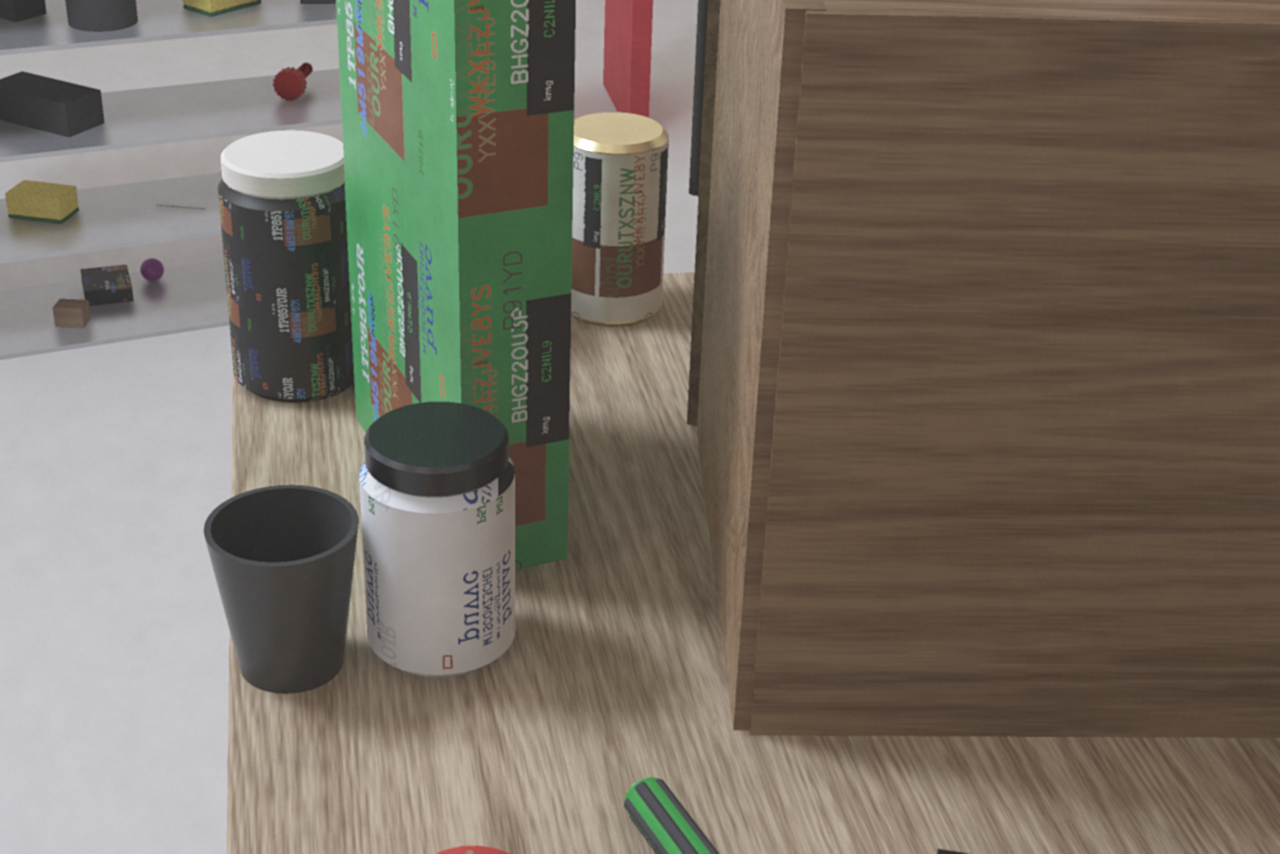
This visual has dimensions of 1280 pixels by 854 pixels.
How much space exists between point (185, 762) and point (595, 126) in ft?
3.415

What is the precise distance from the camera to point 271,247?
1004 mm

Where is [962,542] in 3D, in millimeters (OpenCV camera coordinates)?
(134, 48, 759)

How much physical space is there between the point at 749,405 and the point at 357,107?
0.966ft

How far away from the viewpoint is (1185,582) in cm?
77.3

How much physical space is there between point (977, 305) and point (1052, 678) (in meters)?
0.187

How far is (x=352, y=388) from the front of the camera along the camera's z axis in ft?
3.528

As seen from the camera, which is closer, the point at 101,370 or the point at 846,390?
the point at 846,390

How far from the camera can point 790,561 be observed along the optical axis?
761 millimetres

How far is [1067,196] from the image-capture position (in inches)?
26.96

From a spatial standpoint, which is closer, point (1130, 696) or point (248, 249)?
point (1130, 696)

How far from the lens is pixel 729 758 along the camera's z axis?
79.1 cm

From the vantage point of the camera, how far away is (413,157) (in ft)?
2.793

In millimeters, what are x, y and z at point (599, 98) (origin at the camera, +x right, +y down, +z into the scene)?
(-84, -679, 3771)

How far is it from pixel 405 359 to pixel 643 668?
0.206 m

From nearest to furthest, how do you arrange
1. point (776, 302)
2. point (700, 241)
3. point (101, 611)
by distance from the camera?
point (776, 302) → point (700, 241) → point (101, 611)

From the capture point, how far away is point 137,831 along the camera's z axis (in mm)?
1807
